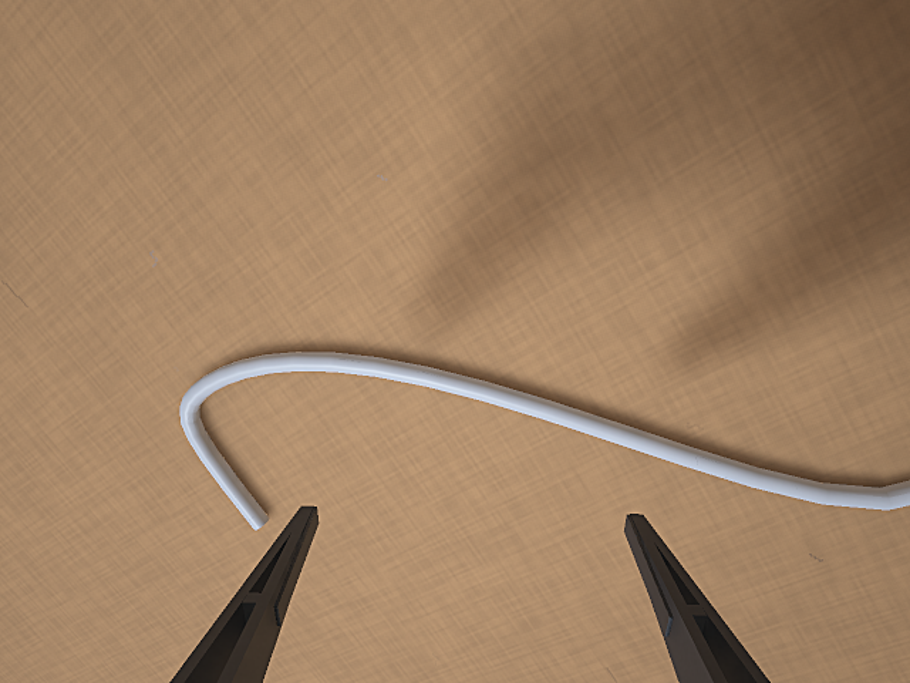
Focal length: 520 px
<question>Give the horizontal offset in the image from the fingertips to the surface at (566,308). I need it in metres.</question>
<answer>Estimate: 0.030 m right.</answer>
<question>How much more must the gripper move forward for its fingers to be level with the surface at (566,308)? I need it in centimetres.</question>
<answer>5.2 cm in the pointing direction.</answer>
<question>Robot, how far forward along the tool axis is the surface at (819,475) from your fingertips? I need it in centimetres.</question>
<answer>3.7 cm or so.</answer>
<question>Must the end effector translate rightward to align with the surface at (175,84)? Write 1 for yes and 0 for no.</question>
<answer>0</answer>
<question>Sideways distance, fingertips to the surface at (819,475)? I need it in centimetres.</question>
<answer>11.1 cm right.</answer>
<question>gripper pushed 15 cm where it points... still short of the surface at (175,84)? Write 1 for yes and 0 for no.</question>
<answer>0</answer>
